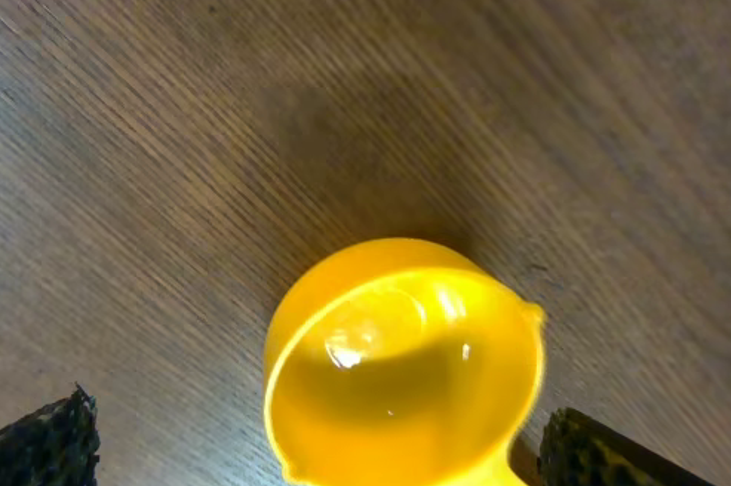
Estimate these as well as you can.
Measured from the fingertips, the yellow scoop is 1.8 in away.
